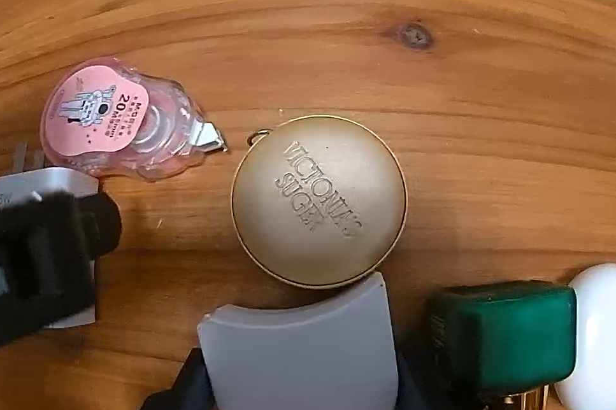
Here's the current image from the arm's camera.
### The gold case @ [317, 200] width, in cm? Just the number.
5.1

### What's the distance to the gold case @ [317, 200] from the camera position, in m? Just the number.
0.110

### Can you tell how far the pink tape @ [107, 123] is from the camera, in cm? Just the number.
11.9

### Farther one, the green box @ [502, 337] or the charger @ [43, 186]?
charger

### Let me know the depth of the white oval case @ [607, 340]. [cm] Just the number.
9.4

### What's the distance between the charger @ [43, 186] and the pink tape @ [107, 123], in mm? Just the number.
31

